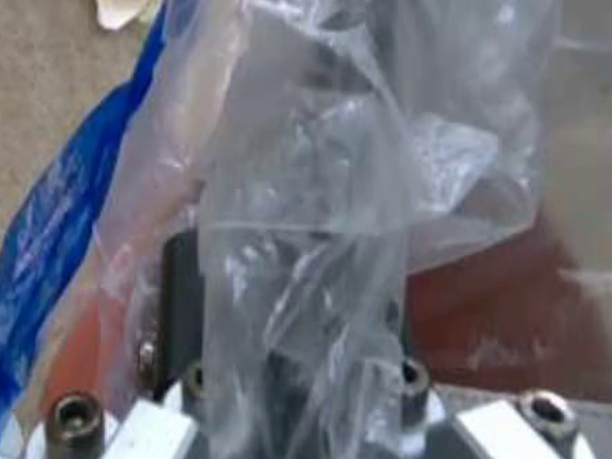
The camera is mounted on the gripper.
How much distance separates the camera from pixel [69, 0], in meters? 0.644 m
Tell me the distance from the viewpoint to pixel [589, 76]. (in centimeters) 19.9 cm
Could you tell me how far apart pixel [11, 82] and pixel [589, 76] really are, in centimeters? 48.3 cm
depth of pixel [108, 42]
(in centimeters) 65.1 cm
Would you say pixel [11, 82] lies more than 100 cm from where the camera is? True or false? false
